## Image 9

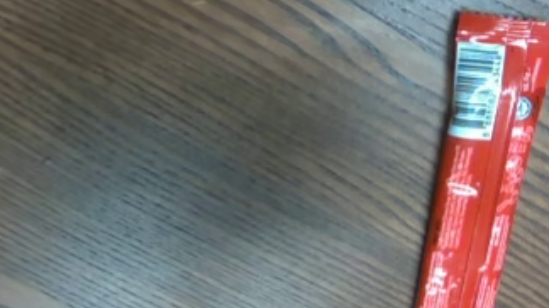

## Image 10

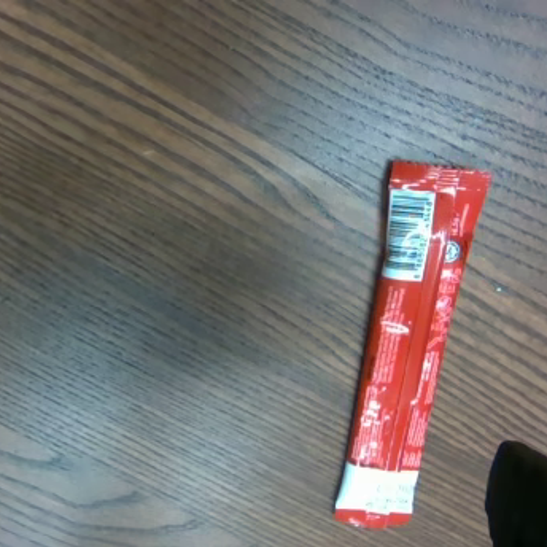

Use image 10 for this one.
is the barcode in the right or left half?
right
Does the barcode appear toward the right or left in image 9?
right
